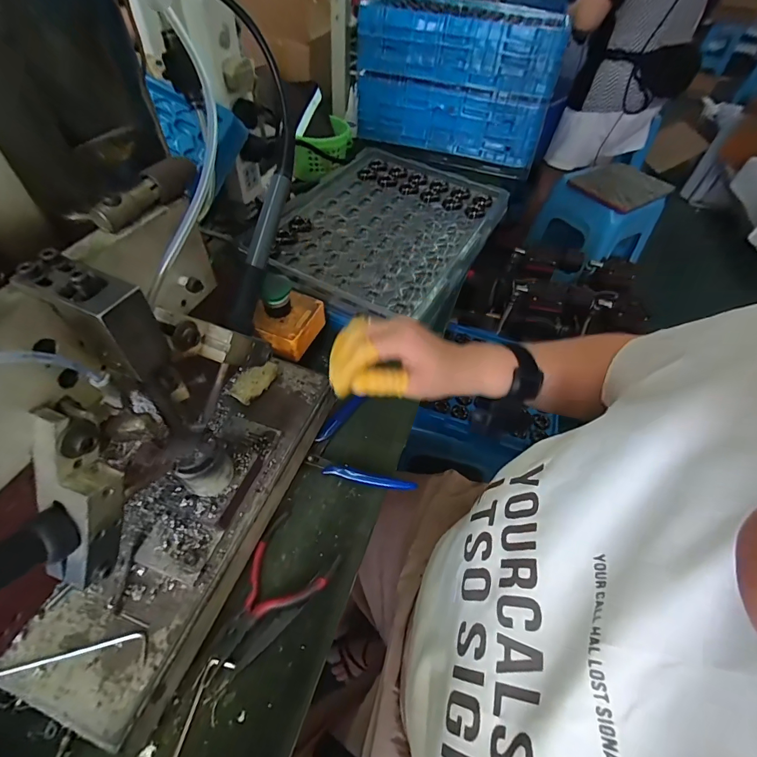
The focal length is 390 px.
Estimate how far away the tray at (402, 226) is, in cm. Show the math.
Edge pixels: (286, 207), (468, 268)
True size across the view ≈ 28.7 cm
Size in the image = √((468 − 286)² + (268 − 207)²) = 192 px
Depth = focal length × true size ÷ size in the image = 390 × 28.7 ÷ 192 = 58.3 cm
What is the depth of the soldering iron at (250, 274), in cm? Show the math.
Edge pixels: (283, 88), (206, 427)
True size across the view ≈ 23.0 cm
Size in the image = √((283 − 206)² + (427 − 88)²) = 348 px
Depth = focal length × true size ÷ size in the image = 390 × 23.0 ÷ 348 = 25.8 cm
